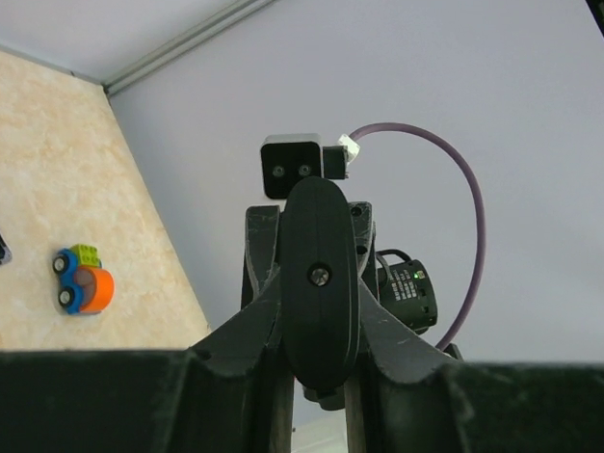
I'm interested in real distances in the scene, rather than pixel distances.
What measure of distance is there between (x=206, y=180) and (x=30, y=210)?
39.1 centimetres

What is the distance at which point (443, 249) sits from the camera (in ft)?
2.782

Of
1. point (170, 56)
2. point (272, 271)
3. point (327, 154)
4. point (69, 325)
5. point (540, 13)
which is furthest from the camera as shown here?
point (170, 56)

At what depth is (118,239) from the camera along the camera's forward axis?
74.2cm

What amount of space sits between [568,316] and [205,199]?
31.46 inches

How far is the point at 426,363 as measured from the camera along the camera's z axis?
7.5cm

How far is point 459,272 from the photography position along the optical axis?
84.5cm

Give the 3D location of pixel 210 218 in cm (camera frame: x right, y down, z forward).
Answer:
(-20.5, -1.8, 94.4)

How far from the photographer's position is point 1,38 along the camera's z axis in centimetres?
68.6

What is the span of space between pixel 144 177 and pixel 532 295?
0.862 metres

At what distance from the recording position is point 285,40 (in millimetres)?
877

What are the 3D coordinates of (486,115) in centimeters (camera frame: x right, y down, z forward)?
(36.7, -22.1, 80.7)

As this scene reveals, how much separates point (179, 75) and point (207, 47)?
0.088 meters

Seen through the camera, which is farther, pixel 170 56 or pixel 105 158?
pixel 170 56

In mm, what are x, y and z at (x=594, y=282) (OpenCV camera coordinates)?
(578, 111, 792)

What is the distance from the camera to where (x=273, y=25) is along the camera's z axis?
880 millimetres

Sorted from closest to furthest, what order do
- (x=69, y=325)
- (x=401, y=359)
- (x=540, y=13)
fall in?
1. (x=401, y=359)
2. (x=69, y=325)
3. (x=540, y=13)

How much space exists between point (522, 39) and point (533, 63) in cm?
5.1

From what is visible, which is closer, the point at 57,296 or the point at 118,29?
the point at 57,296

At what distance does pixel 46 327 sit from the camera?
54.1 cm

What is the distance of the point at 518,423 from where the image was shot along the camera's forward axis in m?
0.036

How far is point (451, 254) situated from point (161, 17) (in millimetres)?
742

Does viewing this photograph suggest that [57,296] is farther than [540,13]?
No
